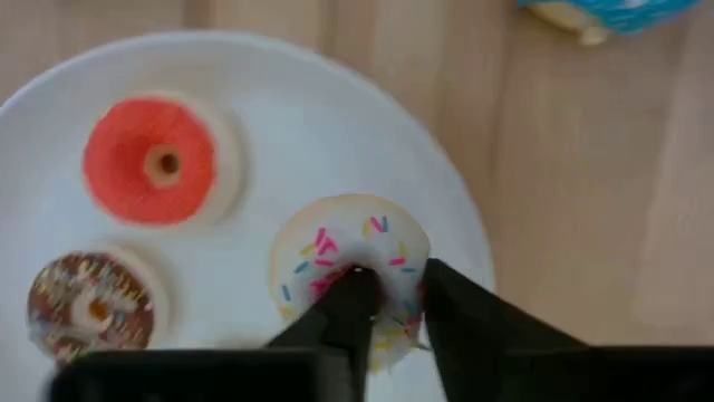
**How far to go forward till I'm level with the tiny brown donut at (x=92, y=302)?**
1.0 cm

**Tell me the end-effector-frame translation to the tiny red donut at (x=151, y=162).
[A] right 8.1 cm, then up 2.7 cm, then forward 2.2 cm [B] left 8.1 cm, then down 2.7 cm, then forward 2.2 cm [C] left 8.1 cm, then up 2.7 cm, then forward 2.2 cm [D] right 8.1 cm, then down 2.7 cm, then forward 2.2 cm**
C

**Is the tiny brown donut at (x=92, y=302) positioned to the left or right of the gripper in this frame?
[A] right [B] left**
B

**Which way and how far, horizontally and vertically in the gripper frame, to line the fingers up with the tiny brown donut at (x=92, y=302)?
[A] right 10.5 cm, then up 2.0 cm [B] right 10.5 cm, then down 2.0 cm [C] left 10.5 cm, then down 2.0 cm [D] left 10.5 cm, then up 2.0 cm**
C

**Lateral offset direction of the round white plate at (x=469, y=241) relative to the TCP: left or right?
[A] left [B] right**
B

